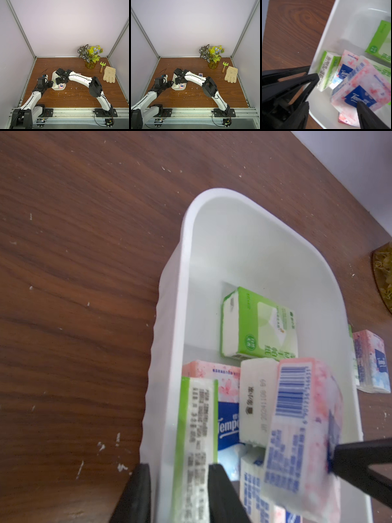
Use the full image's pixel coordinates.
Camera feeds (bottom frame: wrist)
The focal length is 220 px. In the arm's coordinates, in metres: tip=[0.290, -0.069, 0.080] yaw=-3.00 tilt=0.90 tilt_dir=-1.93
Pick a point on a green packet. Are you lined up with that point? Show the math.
Green packet: pixel (257, 324)
Spot straight below the gripper: (180, 466)
Gap right in the image ≈ 0.086 m
Gap up in the image ≈ 0.087 m
Image right, in the arm's axes = (cos(yaw), sin(yaw)) = (cos(-3.00), sin(-3.00)) = (-0.990, -0.141)
Image up, in the arm's axes = (-sin(yaw), cos(yaw)) = (0.141, -0.990)
Move = gap right * image right + gap up * image up = 0.086 * (-0.990, -0.141) + 0.087 * (0.141, -0.990) = (-0.073, -0.098) m
Goal = tip + move = (0.290, -0.069) + (-0.073, -0.098) = (0.217, -0.167) m
Distance to move = sqrt((-0.073)^2 + (-0.098)^2) = 0.122 m
Lined up (within 0.02 m)? 0.122 >= 0.02, so no
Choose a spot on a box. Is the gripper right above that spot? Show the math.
Box: pixel (244, 243)
Spot straight below the gripper: (180, 466)
Gap right in the image ≈ 0.063 m
Gap up in the image ≈ 0.143 m
Image right, in the arm's axes = (cos(yaw), sin(yaw)) = (cos(-3.00), sin(-3.00)) = (-0.990, -0.141)
Image up, in the arm's axes = (-sin(yaw), cos(yaw)) = (0.141, -0.990)
Move = gap right * image right + gap up * image up = 0.063 * (-0.990, -0.141) + 0.143 * (0.141, -0.990) = (-0.042, -0.150) m
Goal = tip + move = (0.290, -0.069) + (-0.042, -0.150) = (0.248, -0.219) m
Distance to move = sqrt((-0.042)^2 + (-0.150)^2) = 0.156 m
Lined up (within 0.02 m)? 0.156 >= 0.02, so no
